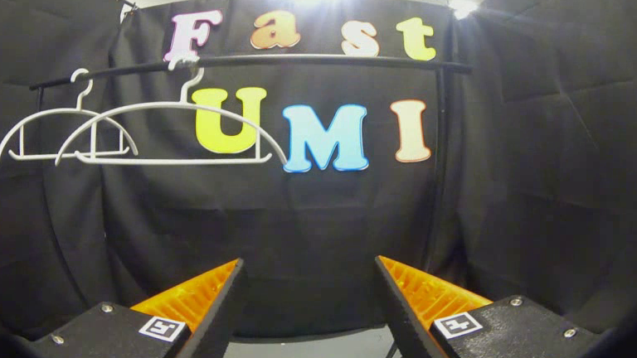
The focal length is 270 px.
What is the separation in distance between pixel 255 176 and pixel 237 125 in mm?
254

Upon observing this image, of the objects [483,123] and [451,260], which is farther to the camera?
[451,260]

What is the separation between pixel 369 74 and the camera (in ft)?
3.532

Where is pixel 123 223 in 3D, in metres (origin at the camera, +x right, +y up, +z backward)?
(-0.897, -0.277, -0.990)

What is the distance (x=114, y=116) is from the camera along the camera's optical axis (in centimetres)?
96.7

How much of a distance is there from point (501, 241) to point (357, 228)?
0.611 metres

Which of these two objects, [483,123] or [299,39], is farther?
[299,39]

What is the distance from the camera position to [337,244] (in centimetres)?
113.0

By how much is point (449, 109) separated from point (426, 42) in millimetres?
414

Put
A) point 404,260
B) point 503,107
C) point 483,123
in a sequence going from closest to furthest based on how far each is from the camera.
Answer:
point 503,107 → point 483,123 → point 404,260

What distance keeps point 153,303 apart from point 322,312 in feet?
4.177

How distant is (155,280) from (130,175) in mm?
594

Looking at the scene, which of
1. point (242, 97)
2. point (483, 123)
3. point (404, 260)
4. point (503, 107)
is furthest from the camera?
point (404, 260)

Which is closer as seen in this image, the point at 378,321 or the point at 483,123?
the point at 483,123

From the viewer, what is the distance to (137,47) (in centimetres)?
96.5

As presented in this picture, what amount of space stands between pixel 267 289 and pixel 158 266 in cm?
52.5

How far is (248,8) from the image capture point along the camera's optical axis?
1.019 meters

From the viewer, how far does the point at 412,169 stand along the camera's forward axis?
3.716 feet

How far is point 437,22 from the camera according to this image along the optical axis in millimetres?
1081

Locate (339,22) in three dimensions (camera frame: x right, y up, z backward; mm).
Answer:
(110, 833, -1053)

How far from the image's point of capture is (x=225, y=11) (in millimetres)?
1010

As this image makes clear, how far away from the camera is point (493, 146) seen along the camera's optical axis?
861mm

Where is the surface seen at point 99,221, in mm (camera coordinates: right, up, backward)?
(-986, -273, -903)
